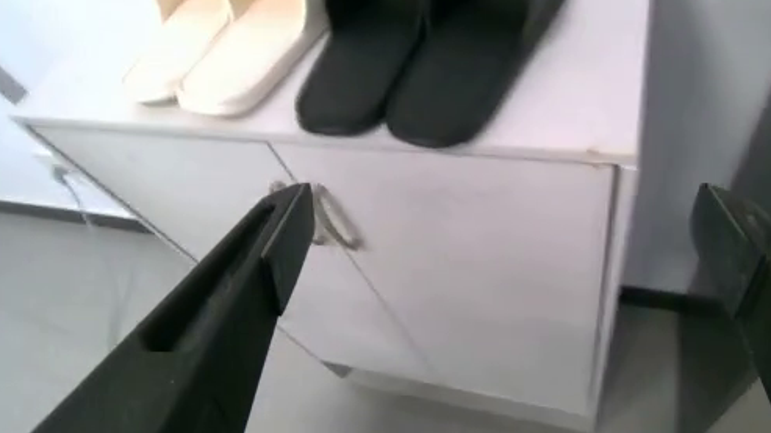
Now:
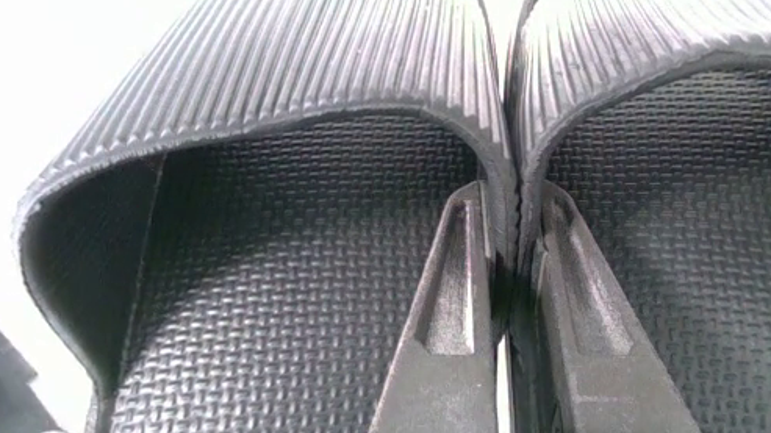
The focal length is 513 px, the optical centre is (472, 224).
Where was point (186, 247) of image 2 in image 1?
out of view
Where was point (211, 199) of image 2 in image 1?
out of view
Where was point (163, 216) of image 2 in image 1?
out of view
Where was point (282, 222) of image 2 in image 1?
out of view
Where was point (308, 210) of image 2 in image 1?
out of view
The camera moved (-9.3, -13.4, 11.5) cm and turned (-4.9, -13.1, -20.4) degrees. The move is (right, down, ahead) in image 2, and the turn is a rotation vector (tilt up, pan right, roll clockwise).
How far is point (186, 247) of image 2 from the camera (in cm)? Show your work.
In image 1: out of view, so can't triangulate
Estimated depth ~ 12.6 cm
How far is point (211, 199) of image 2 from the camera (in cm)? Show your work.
In image 1: out of view, so can't triangulate
Estimated depth ~ 13.2 cm
